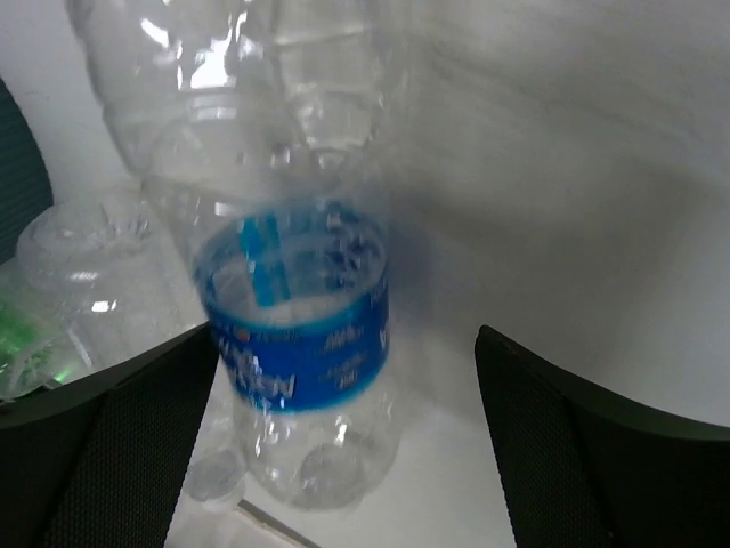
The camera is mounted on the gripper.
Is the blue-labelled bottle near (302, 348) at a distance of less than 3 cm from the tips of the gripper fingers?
no
